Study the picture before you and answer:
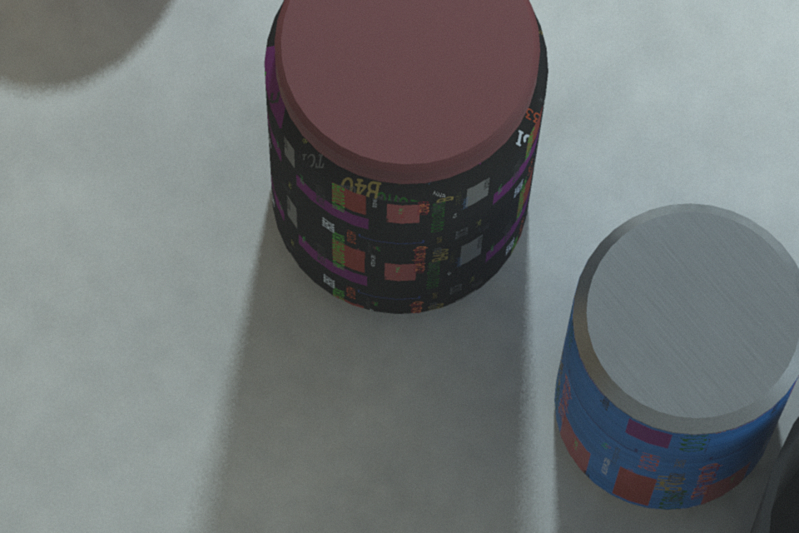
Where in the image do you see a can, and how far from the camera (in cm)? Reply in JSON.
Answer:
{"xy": [678, 356], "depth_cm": 112.8}

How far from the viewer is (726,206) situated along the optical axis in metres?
1.26

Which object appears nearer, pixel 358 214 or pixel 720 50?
pixel 358 214

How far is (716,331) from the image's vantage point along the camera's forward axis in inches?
44.51

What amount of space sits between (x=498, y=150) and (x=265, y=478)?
0.548 ft

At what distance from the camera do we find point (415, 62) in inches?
43.85

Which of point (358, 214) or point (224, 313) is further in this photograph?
point (224, 313)

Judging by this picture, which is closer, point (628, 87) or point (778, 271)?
point (778, 271)

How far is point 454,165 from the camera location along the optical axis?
1107 millimetres

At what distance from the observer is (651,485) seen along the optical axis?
3.912 feet

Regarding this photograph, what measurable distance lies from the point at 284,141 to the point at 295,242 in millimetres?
95

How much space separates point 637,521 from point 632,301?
0.12m

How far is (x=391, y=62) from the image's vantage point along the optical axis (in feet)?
3.65

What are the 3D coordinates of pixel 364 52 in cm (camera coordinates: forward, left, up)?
(111.4, 1.0, 6.5)

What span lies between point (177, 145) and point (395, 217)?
0.15 m

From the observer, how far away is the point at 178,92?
1.27m

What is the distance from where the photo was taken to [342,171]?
112.1 cm

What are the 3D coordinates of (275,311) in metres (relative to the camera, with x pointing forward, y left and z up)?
(1.245, 0.042, -0.015)
